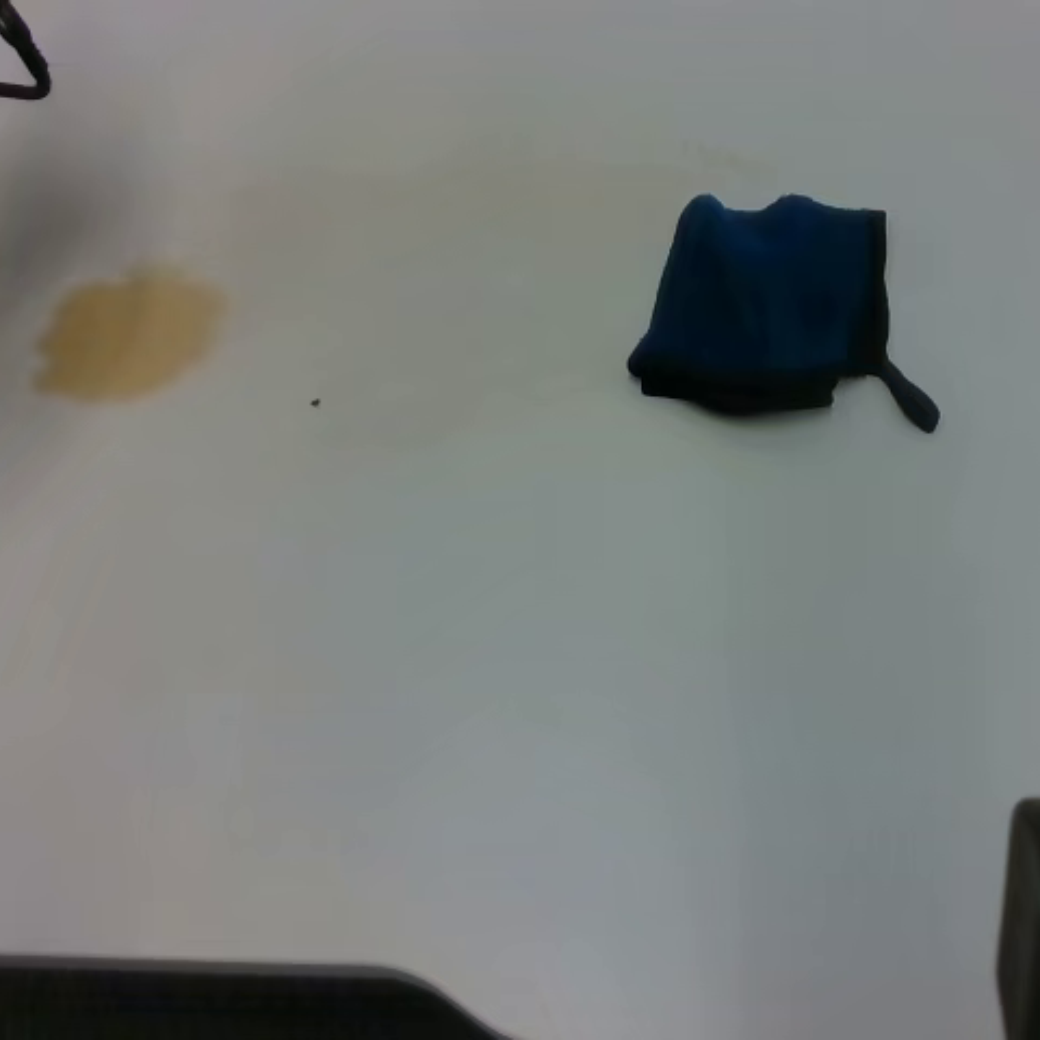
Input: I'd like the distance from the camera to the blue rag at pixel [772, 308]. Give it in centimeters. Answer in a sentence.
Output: In camera coordinates, the blue rag at pixel [772, 308] has a depth of 59.8 centimeters.
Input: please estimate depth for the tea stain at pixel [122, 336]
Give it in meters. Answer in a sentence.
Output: From the viewpoint of this photo, the tea stain at pixel [122, 336] is 0.608 meters away.
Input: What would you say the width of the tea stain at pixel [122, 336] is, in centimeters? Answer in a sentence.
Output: Measured across, the tea stain at pixel [122, 336] comes to 7.6 centimeters.
